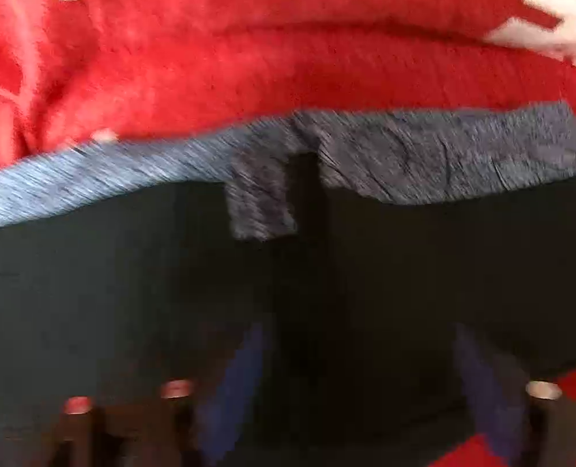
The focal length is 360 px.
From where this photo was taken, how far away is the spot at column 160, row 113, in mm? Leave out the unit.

226

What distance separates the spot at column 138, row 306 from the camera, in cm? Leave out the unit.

18

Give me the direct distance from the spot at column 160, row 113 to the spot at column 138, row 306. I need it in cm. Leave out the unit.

13

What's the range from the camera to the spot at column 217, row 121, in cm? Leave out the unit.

22

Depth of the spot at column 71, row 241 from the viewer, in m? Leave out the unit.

0.18

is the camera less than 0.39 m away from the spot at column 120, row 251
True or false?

true

